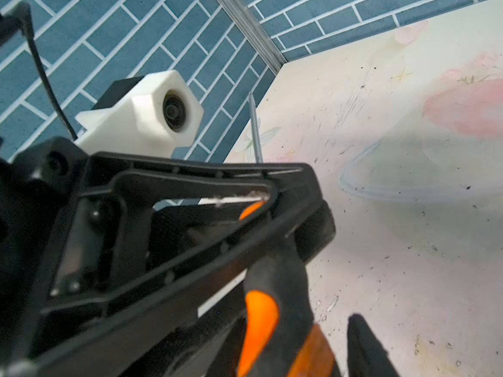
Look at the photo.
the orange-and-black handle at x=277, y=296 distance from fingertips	0.9 in
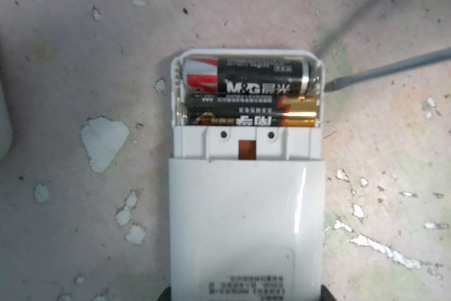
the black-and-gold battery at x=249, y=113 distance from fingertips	2.6 in
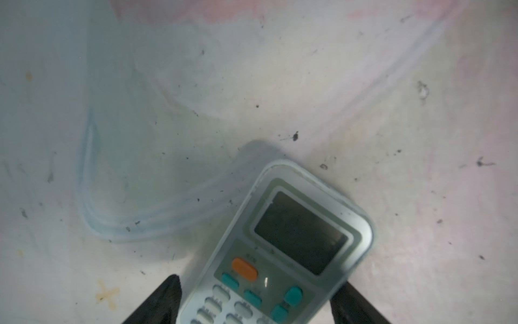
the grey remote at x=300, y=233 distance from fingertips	1.5 in
